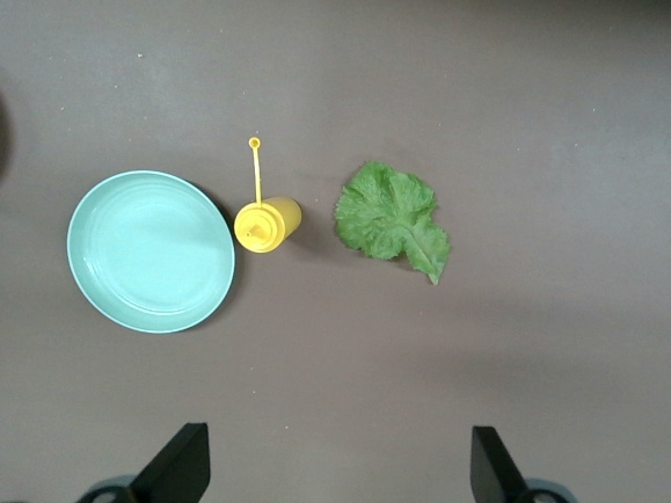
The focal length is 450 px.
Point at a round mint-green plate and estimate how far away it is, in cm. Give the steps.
Pixel: (151, 247)
Opposite edges: (73, 213), (228, 290)
Span in the image = sqrt((228 - 73)**2 + (290 - 213)**2) = 173 px
Physical span ~ 20.1 cm
Depth = focal length * physical span / span in the image = 450 * 20.1 / 173 = 52.3 cm
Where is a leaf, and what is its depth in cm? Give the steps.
Pixel: (385, 208)
Opposite edges: (342, 196), (447, 239)
Span in the image = sqrt((447 - 342)**2 + (239 - 196)**2) = 113 px
Physical span ~ 13.8 cm
Depth = focal length * physical span / span in the image = 450 * 13.8 / 113 = 55.0 cm
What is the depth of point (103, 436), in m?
0.610
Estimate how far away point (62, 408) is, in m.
0.601
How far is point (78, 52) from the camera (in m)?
0.513
